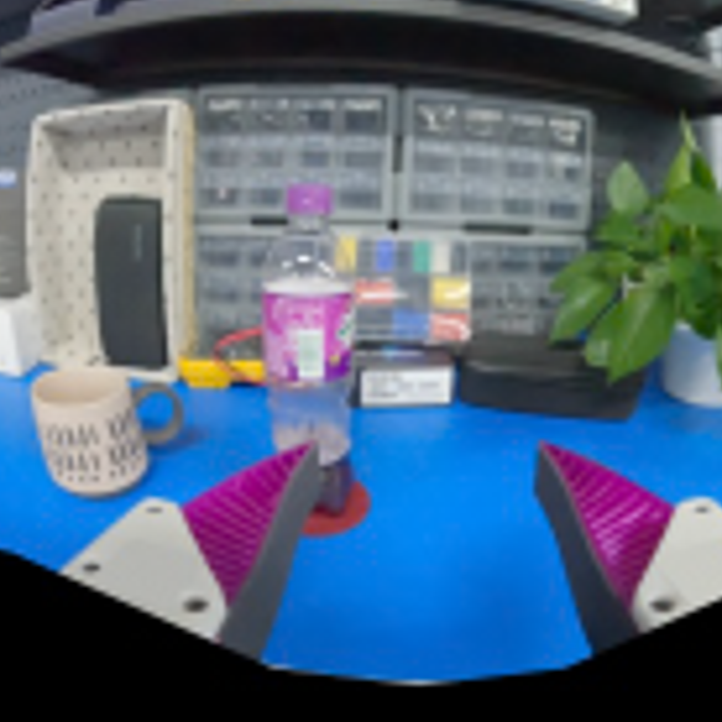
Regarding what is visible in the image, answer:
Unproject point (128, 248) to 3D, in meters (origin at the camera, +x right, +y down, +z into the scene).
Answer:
(-0.291, -0.122, 0.500)

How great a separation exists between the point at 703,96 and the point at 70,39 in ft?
3.064

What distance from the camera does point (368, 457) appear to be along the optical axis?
1.395 feet

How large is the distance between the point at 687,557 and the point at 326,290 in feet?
0.775

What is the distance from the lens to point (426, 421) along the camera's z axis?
0.493 meters

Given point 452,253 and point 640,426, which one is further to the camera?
point 452,253

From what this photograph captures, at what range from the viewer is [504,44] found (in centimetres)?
43.7

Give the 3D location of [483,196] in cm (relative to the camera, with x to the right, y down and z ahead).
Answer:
(16.3, -21.8, 56.7)

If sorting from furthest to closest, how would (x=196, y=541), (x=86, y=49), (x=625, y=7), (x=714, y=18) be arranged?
(x=714, y=18)
(x=86, y=49)
(x=625, y=7)
(x=196, y=541)

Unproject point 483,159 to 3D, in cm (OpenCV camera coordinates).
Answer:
(16.0, -26.4, 54.8)

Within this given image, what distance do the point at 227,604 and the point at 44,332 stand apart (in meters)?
0.638

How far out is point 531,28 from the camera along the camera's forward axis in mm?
367

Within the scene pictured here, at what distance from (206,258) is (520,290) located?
444mm

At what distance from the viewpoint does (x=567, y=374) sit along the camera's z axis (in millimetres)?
462

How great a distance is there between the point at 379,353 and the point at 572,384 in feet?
0.748

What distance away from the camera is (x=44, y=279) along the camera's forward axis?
53.5cm

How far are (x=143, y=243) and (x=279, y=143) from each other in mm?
218

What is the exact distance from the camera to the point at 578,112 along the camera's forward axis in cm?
52.0

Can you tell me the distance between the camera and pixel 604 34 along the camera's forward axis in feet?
1.184

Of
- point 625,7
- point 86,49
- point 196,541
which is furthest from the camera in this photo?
point 86,49

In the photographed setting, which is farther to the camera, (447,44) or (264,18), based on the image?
(447,44)

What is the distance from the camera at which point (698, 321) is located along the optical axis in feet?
1.362

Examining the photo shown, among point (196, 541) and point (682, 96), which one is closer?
point (196, 541)
